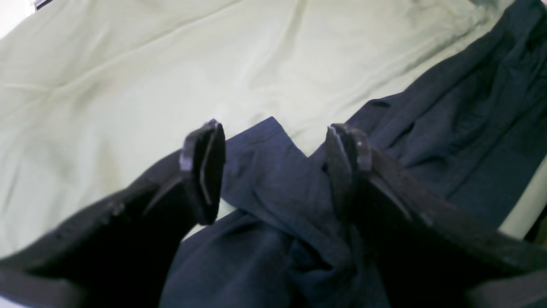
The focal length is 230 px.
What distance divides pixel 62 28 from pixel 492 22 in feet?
2.064

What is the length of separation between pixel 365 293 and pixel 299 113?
194 millimetres

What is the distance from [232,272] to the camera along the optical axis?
21.5cm

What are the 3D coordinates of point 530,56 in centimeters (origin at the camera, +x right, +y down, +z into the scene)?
(32.2, -12.8, 28.9)

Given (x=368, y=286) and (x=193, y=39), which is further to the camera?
(x=193, y=39)

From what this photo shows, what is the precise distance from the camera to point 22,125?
0.285 meters

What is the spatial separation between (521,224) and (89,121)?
49.4 centimetres

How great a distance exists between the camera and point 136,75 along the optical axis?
0.313m

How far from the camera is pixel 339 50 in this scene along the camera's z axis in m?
0.310

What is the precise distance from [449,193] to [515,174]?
0.258 feet

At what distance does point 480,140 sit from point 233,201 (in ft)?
0.899

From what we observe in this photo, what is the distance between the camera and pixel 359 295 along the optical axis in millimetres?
201

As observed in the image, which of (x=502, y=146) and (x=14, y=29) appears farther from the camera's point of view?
(x=14, y=29)

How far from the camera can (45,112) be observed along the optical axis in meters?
0.292

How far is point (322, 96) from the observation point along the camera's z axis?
0.936 feet

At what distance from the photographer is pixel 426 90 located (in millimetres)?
274

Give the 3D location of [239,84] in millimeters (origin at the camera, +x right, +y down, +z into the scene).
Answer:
(-50, -92, 299)

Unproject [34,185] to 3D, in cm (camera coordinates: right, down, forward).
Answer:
(-27.3, 3.3, 25.6)

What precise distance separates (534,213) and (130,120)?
1.508 feet

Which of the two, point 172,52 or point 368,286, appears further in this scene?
point 172,52

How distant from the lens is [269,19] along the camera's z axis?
1.103ft
